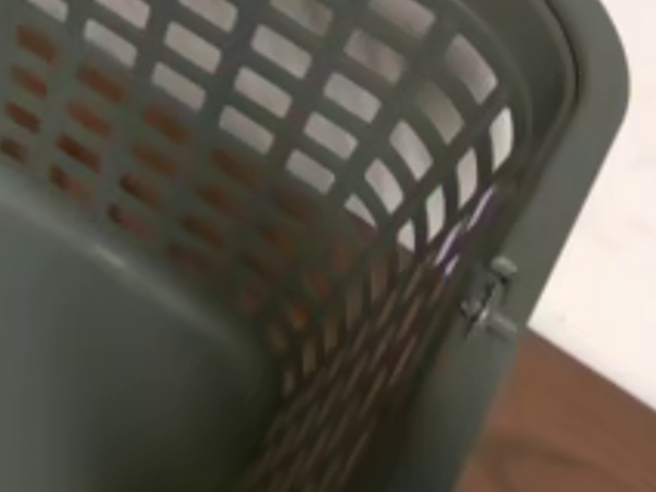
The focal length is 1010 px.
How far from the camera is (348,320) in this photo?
457 mm

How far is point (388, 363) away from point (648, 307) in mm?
342

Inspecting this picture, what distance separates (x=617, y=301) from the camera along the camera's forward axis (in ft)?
1.984

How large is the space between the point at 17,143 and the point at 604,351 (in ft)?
1.221

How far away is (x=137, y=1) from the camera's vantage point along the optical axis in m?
0.446

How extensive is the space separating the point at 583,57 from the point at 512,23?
0.034 meters

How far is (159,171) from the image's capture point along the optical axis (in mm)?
494

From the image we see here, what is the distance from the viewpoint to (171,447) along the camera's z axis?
491mm

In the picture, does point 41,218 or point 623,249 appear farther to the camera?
point 623,249

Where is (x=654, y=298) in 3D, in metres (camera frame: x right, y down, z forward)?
(0.194, 0.032, 0.591)

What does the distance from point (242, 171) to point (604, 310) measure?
0.265 metres

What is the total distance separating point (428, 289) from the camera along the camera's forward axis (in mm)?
321

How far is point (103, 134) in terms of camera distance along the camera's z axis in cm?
50.1

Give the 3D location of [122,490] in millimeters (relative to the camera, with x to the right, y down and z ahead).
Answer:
(-97, 116, 471)

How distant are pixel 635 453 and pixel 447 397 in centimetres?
41.7

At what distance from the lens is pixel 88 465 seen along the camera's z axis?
472mm

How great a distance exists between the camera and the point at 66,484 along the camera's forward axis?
18.25 inches

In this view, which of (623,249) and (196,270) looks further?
(623,249)

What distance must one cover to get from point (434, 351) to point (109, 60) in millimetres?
265

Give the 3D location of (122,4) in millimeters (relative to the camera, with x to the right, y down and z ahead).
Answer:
(-88, -103, 446)
